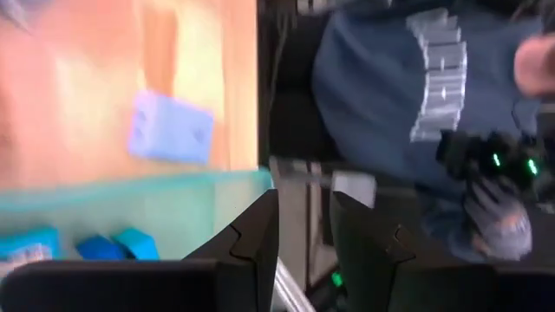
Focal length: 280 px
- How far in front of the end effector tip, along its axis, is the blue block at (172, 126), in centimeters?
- around 11.3 cm
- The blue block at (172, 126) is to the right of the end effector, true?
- no
